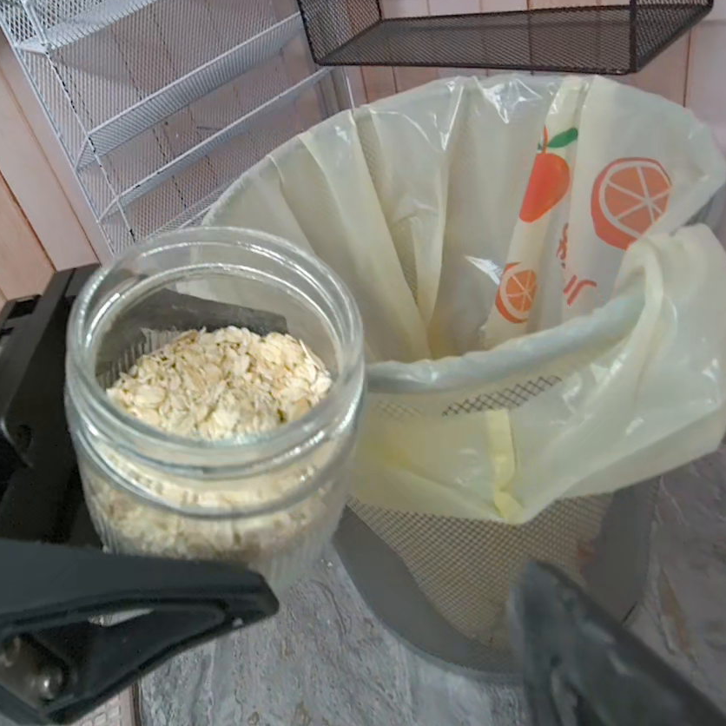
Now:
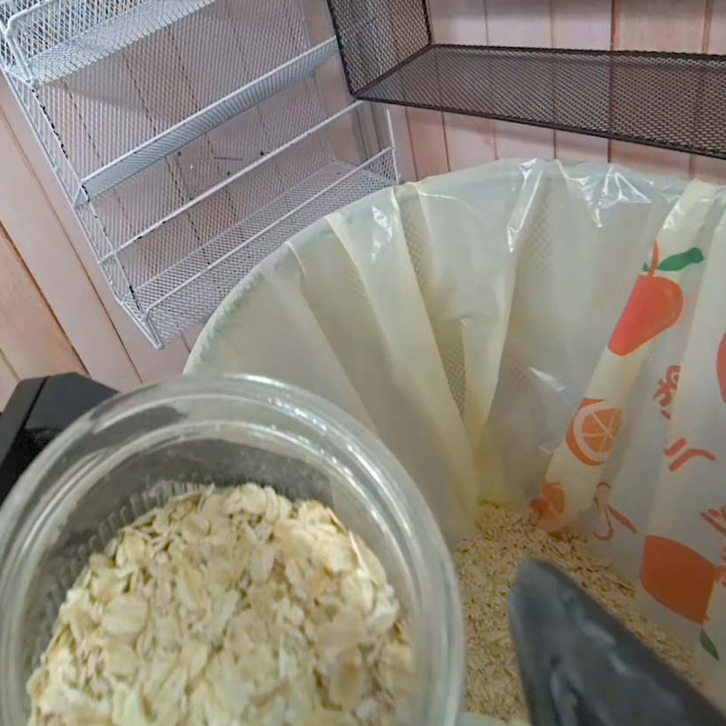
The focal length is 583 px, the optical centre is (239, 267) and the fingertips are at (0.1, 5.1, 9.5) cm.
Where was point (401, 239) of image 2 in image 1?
[359, 150]
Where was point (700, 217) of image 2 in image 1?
[573, 101]
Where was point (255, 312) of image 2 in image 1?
[245, 208]
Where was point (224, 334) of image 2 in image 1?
[221, 223]
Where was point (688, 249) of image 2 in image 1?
[567, 129]
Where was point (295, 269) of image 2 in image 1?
[275, 176]
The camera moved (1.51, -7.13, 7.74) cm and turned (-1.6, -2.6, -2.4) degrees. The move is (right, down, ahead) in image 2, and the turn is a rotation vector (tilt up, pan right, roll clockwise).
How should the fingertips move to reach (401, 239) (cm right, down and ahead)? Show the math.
Match in image 1: (359, 150)
Lens distortion: small, but non-square pixels can throw off triangulation
Depth ~ 33.4 cm
Right of the camera = (x - centre x) * depth / focal length = (401 - 239) * 33.4 / 583 = 9.3 cm
Down from the camera = (y - centre y) * depth / focal length = (239 - 267) * 33.4 / 583 = -1.6 cm
Offset = (right, down, depth) - fingertips = (9.3, -1.6, 33.4) - (0.1, 5.1, 9.5) = (9.2, -6.7, 23.9) cm
Between the fingers? no
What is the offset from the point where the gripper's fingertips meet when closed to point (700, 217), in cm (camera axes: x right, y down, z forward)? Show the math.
Match in image 1: (573, 101)
Lens distortion: small, but non-square pixels can throw off triangulation
Depth ~ 25.6 cm
Right of the camera ~ 20.4 cm
Down from the camera ~ -2.1 cm
Offset = (right, down, depth) - fingertips = (20.4, -2.1, 25.6) - (0.1, 5.1, 9.5) = (20.3, -7.2, 16.1) cm
Between the fingers? no
